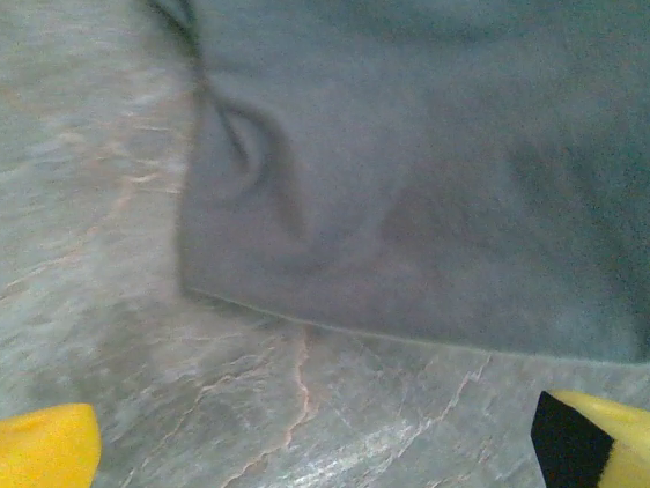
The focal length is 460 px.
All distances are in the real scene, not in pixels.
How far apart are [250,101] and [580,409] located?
0.565ft

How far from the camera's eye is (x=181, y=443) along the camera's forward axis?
17.6 centimetres

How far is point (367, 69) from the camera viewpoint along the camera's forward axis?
221mm

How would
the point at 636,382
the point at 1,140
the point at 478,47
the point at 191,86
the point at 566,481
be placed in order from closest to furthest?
the point at 566,481
the point at 1,140
the point at 191,86
the point at 478,47
the point at 636,382

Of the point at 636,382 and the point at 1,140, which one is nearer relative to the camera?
the point at 1,140

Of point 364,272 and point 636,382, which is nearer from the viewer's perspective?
point 364,272

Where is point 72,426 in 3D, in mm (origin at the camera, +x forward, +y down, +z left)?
(84, 35, 48)

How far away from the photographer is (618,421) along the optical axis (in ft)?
0.252

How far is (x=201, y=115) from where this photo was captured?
20.0 cm

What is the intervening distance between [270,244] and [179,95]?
77mm

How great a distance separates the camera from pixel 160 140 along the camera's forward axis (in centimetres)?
19.1

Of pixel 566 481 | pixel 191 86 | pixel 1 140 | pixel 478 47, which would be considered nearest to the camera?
pixel 566 481

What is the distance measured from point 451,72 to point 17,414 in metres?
0.233

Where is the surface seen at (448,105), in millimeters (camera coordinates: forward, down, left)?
(224, -67, -60)

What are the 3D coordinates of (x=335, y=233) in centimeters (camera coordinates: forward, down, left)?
(20.8, -0.5, -0.5)

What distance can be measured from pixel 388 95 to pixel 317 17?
0.049m

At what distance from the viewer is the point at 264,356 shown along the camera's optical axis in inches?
7.65

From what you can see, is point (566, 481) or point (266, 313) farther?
point (266, 313)

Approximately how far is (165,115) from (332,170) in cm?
7.7

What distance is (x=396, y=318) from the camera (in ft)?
0.689

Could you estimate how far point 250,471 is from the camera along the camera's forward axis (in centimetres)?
18.5

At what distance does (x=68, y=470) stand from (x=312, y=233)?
138 mm

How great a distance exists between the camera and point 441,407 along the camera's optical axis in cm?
22.6
